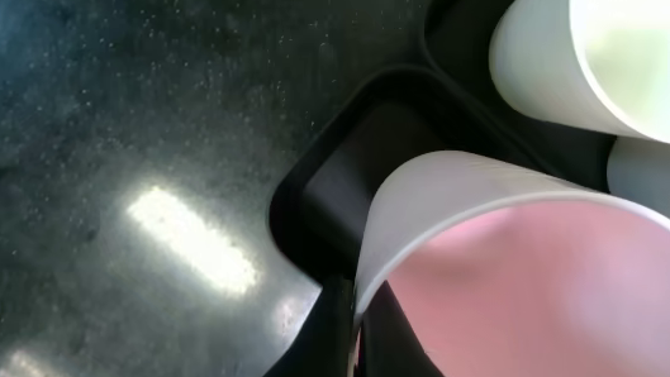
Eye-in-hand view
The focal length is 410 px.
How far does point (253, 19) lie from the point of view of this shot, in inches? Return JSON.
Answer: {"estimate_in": 7.3}
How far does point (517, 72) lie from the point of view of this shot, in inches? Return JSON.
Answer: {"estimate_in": 6.0}
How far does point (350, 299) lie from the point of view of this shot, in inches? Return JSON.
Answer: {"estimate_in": 3.5}
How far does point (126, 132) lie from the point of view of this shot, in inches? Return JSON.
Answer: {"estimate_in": 7.3}
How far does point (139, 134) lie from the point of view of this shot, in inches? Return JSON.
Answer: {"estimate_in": 7.4}
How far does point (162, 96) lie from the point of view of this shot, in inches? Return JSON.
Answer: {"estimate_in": 7.3}
